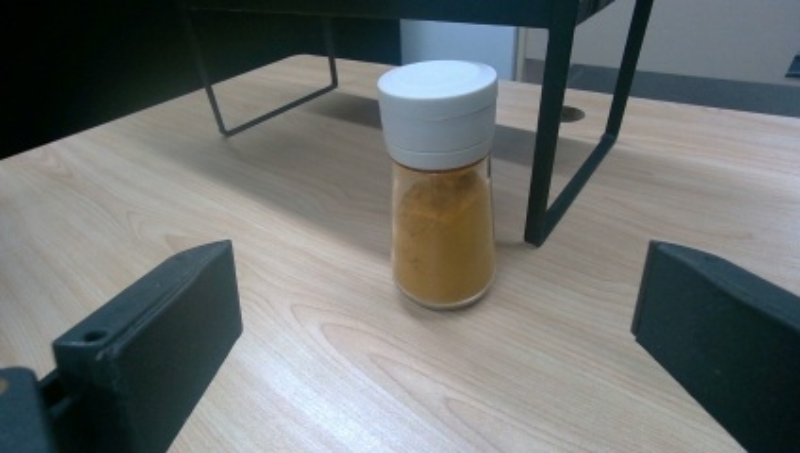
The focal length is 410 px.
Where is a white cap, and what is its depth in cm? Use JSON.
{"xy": [436, 95], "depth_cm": 19.6}
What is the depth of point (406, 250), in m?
0.261
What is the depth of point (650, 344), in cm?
8.9
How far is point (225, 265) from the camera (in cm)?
8.5
